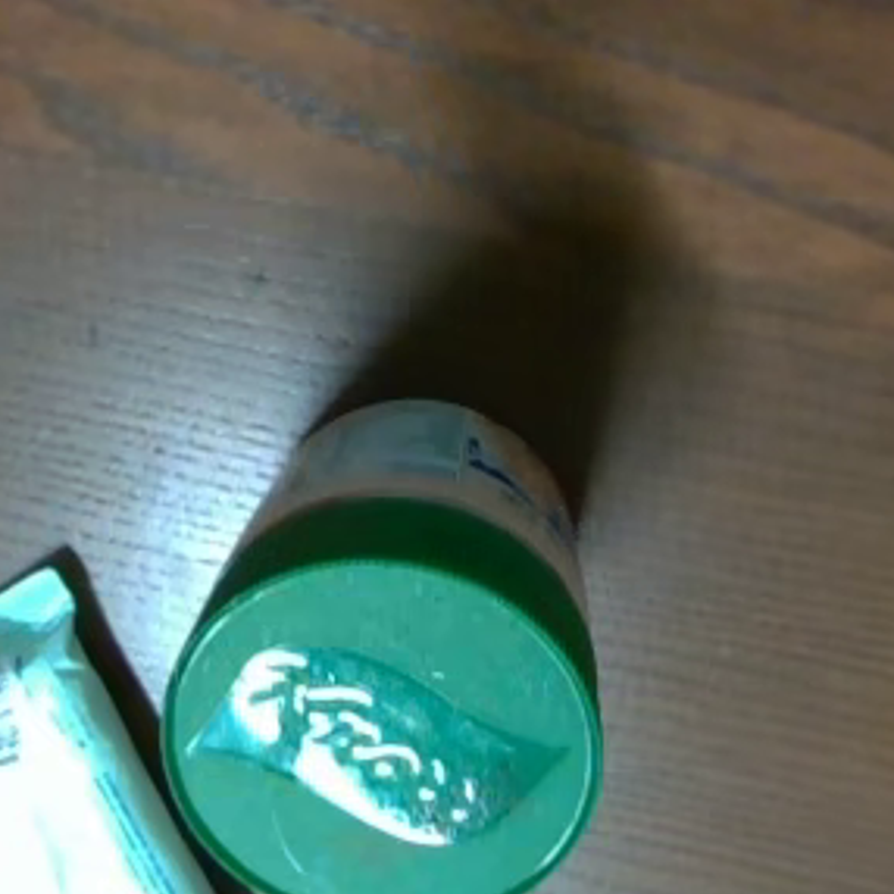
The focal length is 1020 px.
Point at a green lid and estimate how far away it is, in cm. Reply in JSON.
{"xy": [386, 742], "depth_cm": 14.9}
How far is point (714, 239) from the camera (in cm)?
19.5
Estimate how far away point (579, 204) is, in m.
0.195
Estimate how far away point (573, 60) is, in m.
0.185
